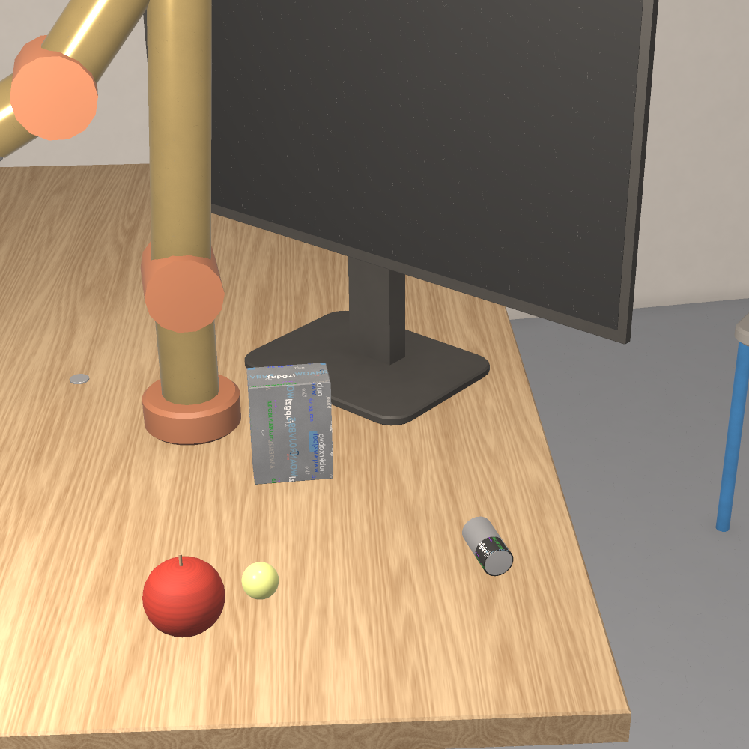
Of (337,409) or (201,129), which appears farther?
(337,409)

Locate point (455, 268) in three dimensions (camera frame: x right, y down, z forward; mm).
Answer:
(76, -100, 1290)

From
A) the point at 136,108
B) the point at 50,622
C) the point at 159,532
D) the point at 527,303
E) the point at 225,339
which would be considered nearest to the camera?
the point at 50,622

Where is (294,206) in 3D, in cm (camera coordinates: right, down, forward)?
(-8.2, -17.3, 140.4)

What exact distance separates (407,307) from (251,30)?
37.4 cm

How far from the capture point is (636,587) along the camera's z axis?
2658 millimetres

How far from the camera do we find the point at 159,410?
1.279m

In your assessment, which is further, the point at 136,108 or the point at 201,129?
the point at 136,108

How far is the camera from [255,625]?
41.08 inches

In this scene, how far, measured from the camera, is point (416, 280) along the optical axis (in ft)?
5.353

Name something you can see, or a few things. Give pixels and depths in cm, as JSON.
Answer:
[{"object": "battery", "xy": [487, 546], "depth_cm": 109.1}, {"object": "monitor", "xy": [436, 168], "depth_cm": 126.1}]

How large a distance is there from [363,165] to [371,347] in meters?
0.201

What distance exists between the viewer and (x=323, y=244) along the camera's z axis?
1397mm

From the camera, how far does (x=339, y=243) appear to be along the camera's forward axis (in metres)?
1.381

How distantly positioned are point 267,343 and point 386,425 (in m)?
0.207

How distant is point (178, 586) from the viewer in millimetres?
1001

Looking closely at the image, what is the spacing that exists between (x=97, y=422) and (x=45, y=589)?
273 millimetres

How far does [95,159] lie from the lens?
3347mm
